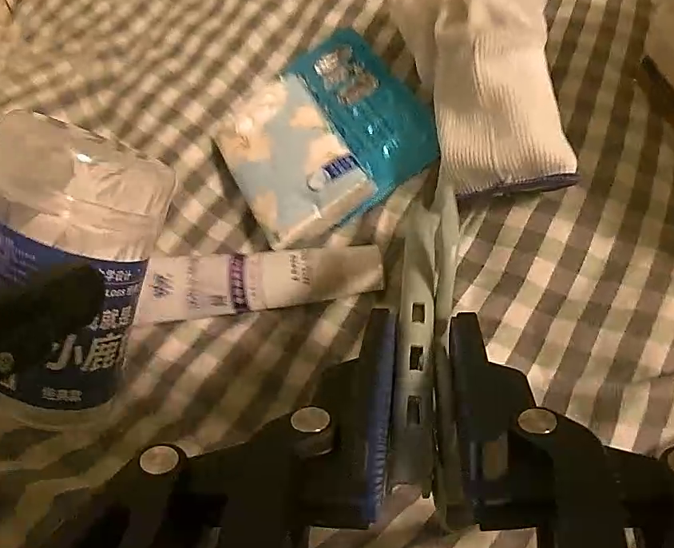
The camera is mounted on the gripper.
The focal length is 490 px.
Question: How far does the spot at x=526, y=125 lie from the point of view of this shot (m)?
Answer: 0.172

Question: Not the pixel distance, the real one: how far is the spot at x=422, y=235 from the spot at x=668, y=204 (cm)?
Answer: 12.5

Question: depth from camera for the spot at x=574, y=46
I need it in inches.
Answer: 8.6

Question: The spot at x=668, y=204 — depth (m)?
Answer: 0.176

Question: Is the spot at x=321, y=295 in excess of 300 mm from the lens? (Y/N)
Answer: N

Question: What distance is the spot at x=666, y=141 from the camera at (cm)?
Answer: 18.7

